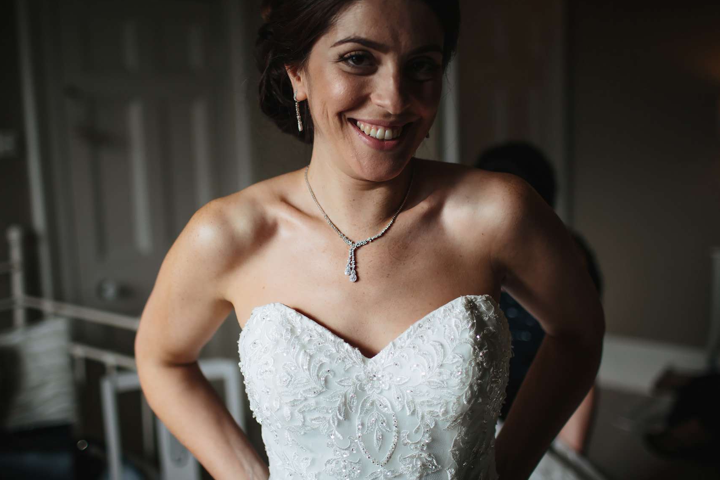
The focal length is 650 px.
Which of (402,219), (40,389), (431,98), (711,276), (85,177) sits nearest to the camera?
(431,98)

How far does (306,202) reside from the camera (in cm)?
99

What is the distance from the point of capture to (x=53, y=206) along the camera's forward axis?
9.37ft

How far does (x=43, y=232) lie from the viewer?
284 centimetres

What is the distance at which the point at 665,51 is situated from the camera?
13.8 feet

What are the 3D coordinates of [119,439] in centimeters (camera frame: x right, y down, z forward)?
(-75, 62, 202)

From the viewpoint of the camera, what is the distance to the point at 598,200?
181 inches

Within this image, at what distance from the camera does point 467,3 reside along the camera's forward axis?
3320 mm

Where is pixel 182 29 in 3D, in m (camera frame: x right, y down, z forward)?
(-0.88, -1.05, 3.22)

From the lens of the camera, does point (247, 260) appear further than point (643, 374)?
No

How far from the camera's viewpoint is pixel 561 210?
462 centimetres

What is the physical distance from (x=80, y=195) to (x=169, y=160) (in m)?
0.47

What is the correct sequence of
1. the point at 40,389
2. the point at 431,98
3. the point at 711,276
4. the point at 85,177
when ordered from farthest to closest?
the point at 711,276
the point at 85,177
the point at 40,389
the point at 431,98

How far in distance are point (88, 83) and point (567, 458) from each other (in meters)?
2.48

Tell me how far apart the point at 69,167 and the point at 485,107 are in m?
2.13

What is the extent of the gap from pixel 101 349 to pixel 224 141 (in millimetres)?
1214

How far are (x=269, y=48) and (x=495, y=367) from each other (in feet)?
1.81

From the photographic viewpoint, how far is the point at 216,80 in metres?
3.37

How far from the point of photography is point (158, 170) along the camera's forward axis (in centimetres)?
316

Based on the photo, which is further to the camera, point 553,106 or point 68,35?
point 553,106

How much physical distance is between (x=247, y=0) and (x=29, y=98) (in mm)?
1222

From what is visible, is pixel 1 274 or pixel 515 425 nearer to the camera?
pixel 515 425

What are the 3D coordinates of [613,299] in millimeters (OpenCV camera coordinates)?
(1804, 425, 4605)
